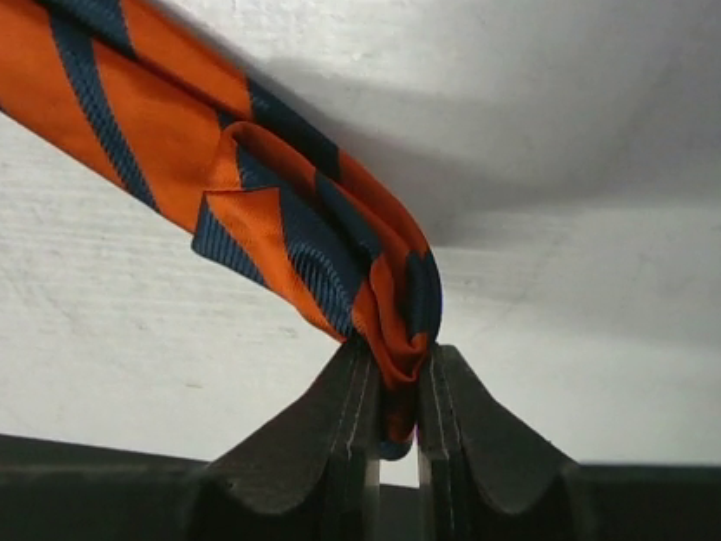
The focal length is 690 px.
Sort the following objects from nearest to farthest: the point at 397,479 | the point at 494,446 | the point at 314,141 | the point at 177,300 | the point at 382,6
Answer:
the point at 494,446
the point at 382,6
the point at 314,141
the point at 177,300
the point at 397,479

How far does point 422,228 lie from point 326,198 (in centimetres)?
3.8

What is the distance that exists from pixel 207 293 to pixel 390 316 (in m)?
0.101

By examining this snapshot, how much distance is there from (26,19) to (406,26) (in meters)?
0.081

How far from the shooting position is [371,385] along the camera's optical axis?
0.385ft

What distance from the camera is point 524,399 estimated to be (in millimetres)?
222

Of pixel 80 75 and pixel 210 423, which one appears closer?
pixel 80 75

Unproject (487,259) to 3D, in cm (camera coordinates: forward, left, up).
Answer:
(18.2, -3.4, 0.3)

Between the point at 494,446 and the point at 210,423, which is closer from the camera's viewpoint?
the point at 494,446

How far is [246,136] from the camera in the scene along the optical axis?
151mm

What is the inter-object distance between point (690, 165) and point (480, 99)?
50mm

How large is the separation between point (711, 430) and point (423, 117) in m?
0.144

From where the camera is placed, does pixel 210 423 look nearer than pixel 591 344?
No

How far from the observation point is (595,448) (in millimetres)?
234

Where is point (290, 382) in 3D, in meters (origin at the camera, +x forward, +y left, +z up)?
(0.243, 0.024, -0.039)

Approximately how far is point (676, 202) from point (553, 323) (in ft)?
0.172

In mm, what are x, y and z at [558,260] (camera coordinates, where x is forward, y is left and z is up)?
(177, -52, 3)

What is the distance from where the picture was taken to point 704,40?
5.07 inches

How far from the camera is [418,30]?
0.141m

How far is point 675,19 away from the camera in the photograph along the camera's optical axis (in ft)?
0.418

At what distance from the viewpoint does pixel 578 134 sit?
0.150 meters

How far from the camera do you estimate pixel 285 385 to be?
24.4cm

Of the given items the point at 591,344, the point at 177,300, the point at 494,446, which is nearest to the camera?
the point at 494,446
